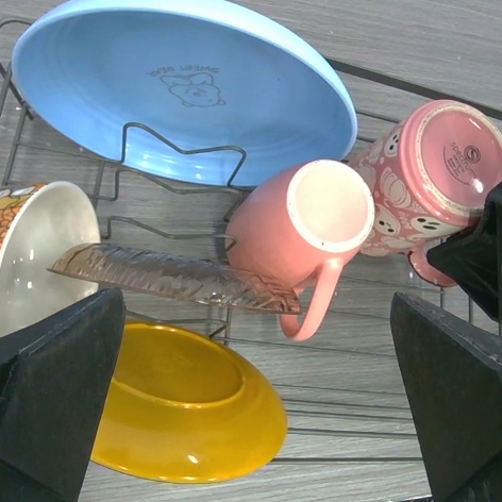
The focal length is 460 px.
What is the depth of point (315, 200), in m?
0.272
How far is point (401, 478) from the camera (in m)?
0.382
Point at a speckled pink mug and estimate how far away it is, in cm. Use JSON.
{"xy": [431, 167], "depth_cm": 28.9}
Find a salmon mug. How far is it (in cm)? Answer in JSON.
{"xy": [299, 226], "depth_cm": 26.2}
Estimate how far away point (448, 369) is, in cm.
10.4
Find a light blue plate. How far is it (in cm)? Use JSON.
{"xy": [165, 60], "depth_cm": 26.0}
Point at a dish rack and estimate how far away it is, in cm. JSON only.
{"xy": [349, 412], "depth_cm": 38.0}
